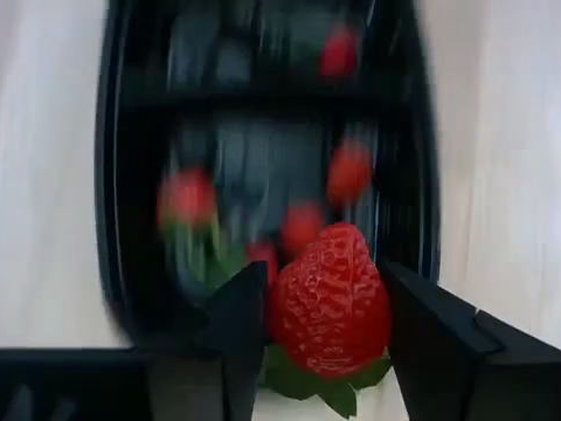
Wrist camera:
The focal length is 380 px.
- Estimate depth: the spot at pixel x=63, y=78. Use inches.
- 8.5 in
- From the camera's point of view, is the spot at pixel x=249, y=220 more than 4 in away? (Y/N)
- Y
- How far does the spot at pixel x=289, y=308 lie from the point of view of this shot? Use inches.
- 3.6 in
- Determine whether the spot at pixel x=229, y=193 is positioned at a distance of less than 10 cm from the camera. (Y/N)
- N
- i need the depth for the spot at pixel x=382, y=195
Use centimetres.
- 20.2 cm
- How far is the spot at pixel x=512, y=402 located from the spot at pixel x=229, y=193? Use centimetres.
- 15.9 cm
